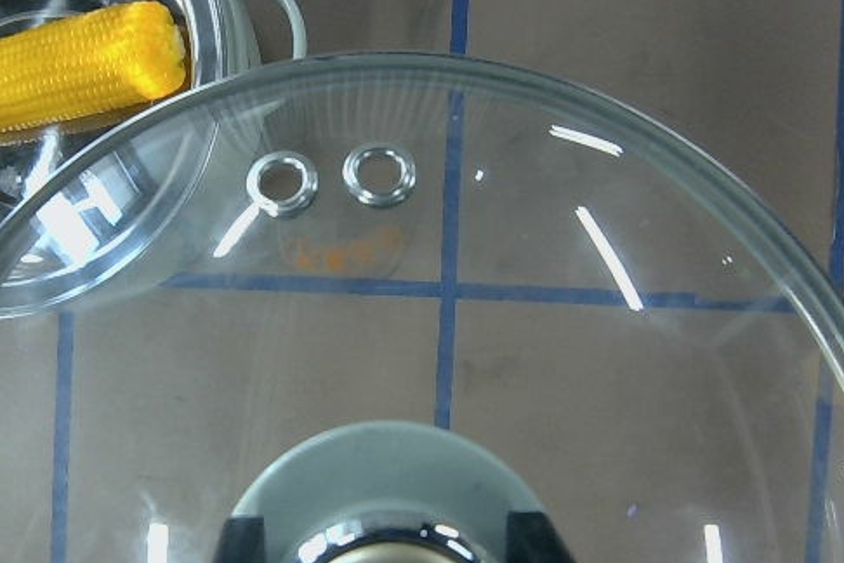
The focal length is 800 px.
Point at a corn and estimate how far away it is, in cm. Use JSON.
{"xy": [113, 58], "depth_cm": 40.9}
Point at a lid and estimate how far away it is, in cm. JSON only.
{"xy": [471, 249], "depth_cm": 47.8}
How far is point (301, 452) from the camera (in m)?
0.163
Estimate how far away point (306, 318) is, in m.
0.381
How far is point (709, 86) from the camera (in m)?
0.487
